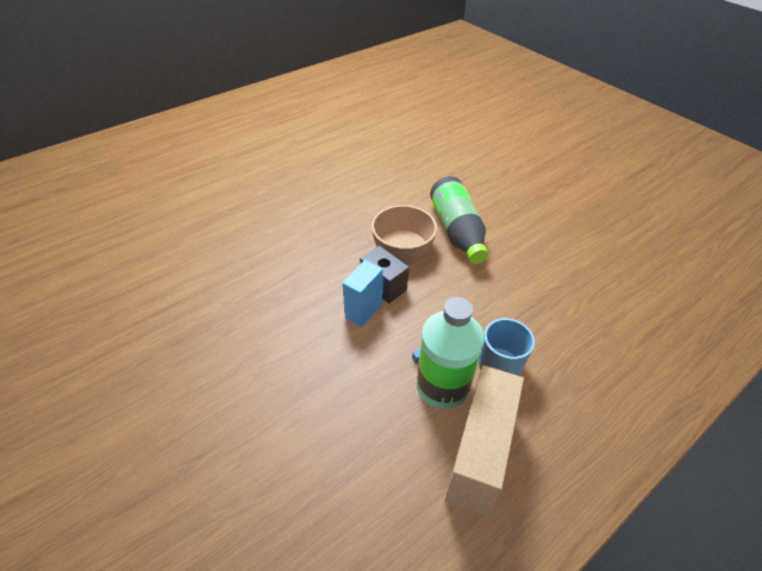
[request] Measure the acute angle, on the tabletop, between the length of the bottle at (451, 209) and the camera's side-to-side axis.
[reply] Around 78°.
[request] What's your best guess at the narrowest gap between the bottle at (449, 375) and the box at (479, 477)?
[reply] Around 0.007 m.
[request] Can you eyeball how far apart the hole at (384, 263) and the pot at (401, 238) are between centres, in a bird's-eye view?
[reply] Around 0.092 m.
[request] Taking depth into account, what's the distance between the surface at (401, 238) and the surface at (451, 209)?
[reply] Around 0.094 m.
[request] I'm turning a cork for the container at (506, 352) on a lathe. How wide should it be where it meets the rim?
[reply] Around 0.056 m.
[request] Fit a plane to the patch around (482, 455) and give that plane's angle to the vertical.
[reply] Around 90°.
